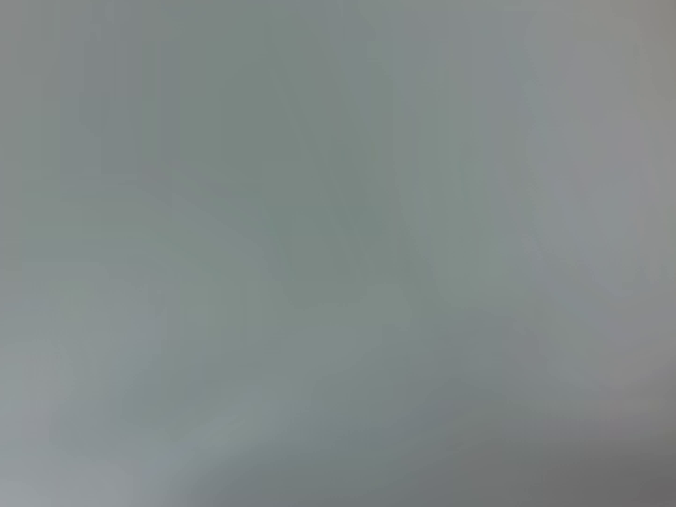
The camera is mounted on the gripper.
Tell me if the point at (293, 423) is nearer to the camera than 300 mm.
yes
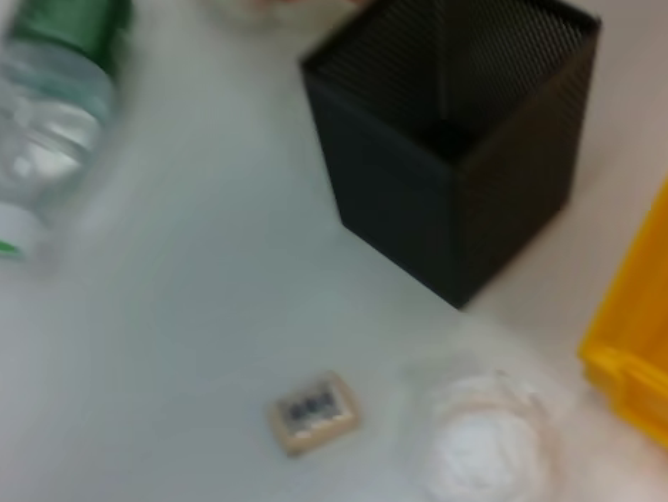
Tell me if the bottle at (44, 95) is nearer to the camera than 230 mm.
no
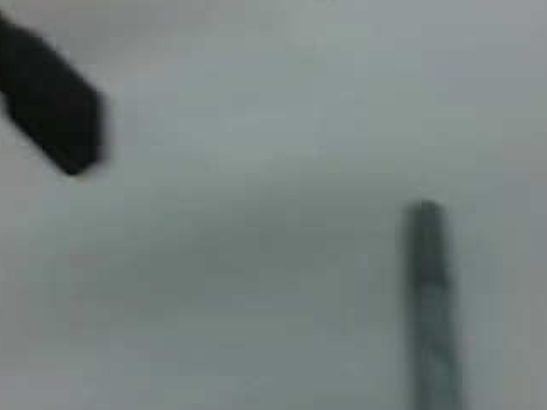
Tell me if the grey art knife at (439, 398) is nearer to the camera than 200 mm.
no
